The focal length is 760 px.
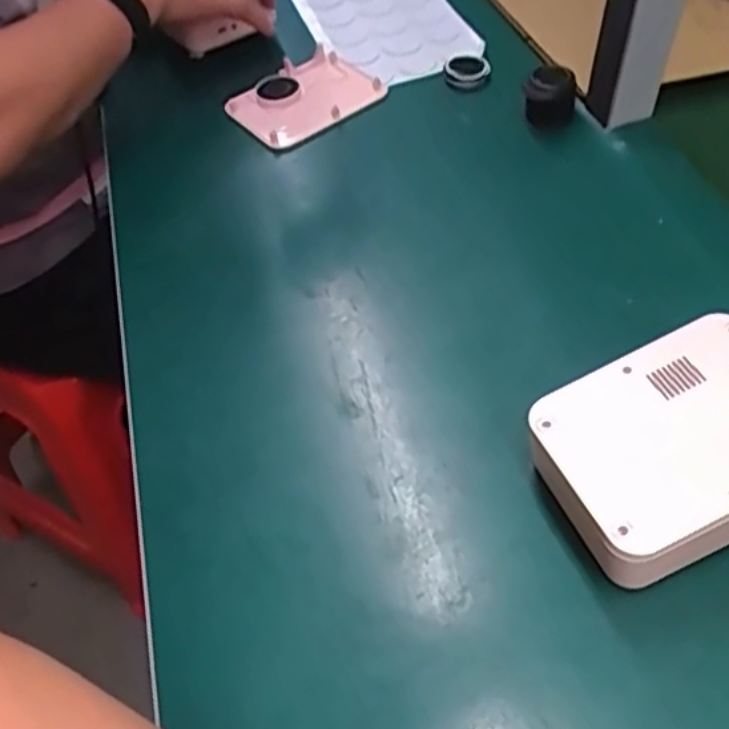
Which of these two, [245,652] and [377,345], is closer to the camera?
[245,652]

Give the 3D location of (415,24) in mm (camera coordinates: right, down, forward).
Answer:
(49, -327, 726)

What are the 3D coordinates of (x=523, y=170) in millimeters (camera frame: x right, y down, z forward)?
(128, -156, 607)

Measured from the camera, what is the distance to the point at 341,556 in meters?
0.41

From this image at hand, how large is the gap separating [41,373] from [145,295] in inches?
15.16

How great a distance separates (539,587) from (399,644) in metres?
0.08

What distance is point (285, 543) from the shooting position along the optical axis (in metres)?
0.41

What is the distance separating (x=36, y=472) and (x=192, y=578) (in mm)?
897

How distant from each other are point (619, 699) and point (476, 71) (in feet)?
1.72

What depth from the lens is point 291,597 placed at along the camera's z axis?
396 mm

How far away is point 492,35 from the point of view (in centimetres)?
69.8

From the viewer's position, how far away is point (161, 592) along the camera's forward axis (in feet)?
1.31

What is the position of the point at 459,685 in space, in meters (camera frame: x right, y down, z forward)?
(0.046, 0.154, 0.362)

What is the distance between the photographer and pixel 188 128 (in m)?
0.63

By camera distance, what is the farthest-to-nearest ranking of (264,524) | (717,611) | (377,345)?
(377,345)
(264,524)
(717,611)

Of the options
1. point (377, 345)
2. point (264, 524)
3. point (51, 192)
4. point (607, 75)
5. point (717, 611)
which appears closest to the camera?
point (717, 611)

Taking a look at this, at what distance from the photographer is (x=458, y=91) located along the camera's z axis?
65.7 centimetres

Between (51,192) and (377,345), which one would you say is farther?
(51,192)

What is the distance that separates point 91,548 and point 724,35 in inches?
39.92

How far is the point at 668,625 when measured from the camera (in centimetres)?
36.6

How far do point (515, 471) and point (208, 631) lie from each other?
0.19m

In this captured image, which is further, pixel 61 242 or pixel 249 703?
pixel 61 242

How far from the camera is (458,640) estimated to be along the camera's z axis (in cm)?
37.5
